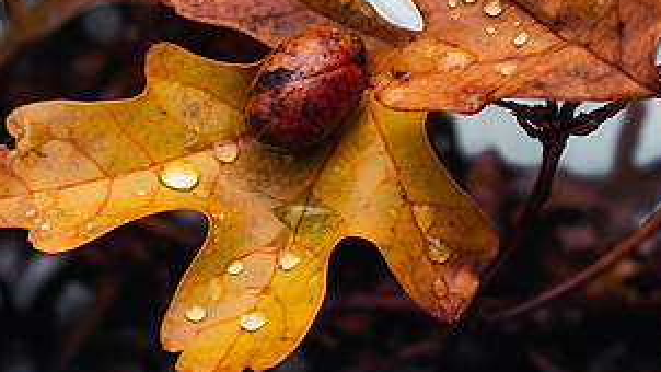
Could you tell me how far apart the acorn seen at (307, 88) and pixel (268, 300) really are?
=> ~2.8 cm
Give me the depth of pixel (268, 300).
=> ~16.3 cm
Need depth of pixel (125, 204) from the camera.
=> ~16.9 cm
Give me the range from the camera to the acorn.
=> ~16.6 cm
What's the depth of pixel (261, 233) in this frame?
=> ~17.0 cm
